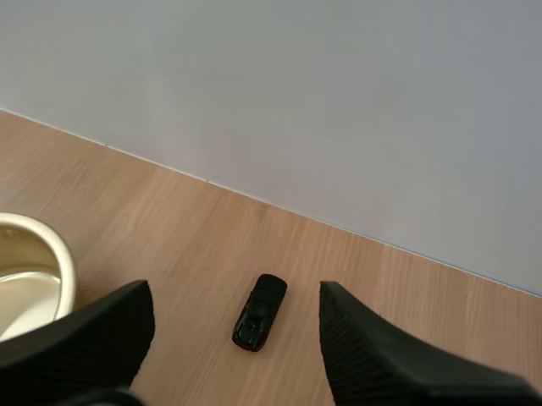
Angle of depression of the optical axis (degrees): 54
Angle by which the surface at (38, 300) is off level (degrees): 5
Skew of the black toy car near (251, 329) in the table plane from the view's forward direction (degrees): 22
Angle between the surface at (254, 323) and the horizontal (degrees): 7
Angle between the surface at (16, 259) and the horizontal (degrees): 86
